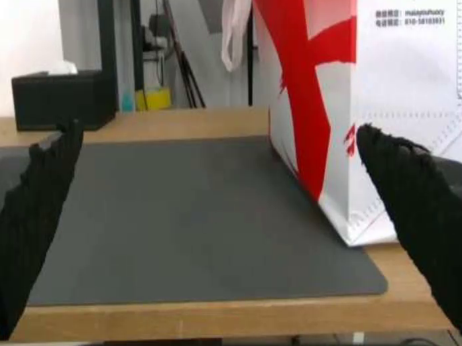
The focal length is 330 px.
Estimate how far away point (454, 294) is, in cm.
8.3
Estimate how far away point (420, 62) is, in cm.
27.9
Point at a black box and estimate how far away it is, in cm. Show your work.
Position in the image: (49, 102)
Edges: (14, 103), (116, 99)
Size in the image = √((116 − 14)² + (103 − 99)²) = 102 px
Physical size ≈ 22.4 cm
Distance from the camera = focal length × physical size / size in the image = 330 × 22.4 / 102 = 72.5 cm
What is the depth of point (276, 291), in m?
0.265
